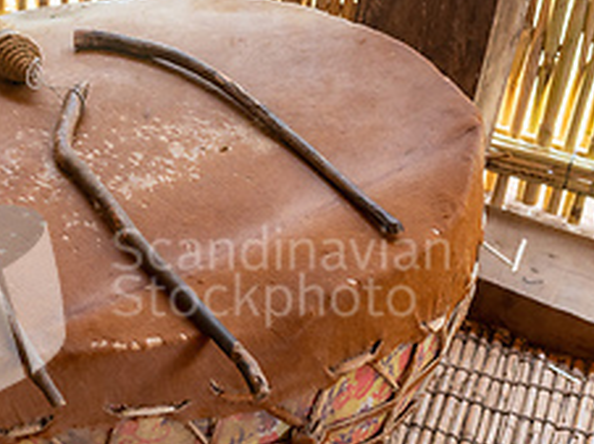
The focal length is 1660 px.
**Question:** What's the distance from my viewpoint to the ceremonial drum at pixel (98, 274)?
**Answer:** 137.6 centimeters.

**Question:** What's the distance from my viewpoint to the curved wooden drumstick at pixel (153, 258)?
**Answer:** 137.6 centimeters.

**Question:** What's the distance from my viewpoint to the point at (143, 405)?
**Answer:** 134.3 centimeters.

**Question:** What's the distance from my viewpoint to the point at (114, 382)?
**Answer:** 132.9 centimeters.

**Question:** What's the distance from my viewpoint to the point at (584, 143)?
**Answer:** 209.4 centimeters.

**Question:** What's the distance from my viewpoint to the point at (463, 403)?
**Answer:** 190.9 centimeters.

